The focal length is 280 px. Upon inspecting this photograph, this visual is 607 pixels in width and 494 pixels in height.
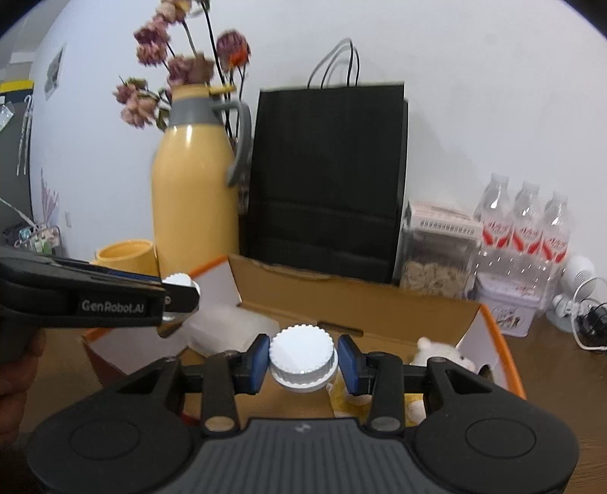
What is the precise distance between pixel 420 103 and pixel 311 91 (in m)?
0.194

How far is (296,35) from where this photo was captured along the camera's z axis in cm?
42.6

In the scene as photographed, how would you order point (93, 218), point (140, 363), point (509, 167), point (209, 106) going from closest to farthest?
point (140, 363)
point (209, 106)
point (509, 167)
point (93, 218)

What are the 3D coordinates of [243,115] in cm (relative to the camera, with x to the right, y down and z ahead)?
(-7.9, -20.7, 32.2)

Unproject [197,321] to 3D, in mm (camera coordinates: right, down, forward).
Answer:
(-110, 49, 275)

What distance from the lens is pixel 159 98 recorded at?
0.415 m

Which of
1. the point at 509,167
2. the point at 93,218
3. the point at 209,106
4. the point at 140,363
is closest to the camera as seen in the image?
the point at 140,363

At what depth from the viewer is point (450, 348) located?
0.755 feet

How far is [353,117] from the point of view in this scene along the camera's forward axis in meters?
0.357

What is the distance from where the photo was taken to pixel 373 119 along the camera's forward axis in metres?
0.343

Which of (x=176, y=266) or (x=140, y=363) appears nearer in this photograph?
(x=140, y=363)

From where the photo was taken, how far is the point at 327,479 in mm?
40

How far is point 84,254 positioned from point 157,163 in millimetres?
1174

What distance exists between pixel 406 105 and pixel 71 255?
5.680 feet

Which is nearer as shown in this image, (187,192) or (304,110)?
(187,192)

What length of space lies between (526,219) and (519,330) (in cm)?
18.1

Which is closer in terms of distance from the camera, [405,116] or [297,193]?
[405,116]

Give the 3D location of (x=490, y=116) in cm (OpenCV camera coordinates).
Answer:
(32.1, -26.9, 34.9)

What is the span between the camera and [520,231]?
35.0 centimetres

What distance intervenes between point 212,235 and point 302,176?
166 mm

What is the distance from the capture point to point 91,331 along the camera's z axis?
18.2 cm

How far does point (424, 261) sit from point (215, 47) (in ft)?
1.494

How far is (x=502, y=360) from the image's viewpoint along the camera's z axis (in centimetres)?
18.3
